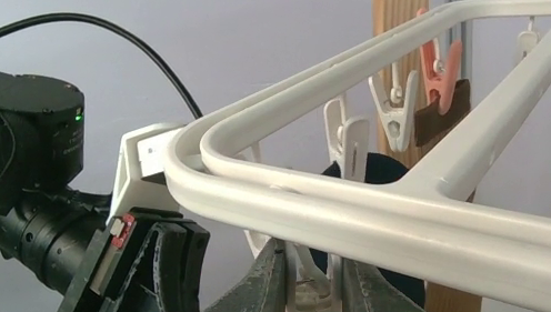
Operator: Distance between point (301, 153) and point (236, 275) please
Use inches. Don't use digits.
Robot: ten inches
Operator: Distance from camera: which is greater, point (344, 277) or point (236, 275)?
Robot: point (236, 275)
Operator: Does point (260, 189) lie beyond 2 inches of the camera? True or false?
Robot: true
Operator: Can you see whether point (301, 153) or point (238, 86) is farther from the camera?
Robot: point (301, 153)
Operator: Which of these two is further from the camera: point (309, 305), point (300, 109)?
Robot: point (300, 109)
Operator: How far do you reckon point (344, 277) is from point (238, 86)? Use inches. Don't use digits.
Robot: twenty-five inches
